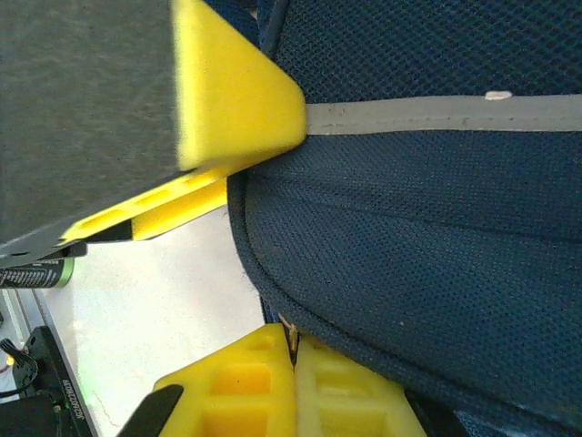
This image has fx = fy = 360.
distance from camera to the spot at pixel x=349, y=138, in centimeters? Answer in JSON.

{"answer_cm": 8.5}

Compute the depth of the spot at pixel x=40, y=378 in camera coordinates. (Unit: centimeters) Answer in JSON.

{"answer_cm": 36.4}

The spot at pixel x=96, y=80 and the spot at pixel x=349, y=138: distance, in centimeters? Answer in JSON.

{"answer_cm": 5.4}

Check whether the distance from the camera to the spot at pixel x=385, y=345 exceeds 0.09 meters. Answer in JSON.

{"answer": false}

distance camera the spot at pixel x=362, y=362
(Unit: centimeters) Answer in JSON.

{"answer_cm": 7.0}

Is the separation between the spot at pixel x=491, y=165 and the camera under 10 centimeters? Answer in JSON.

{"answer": true}

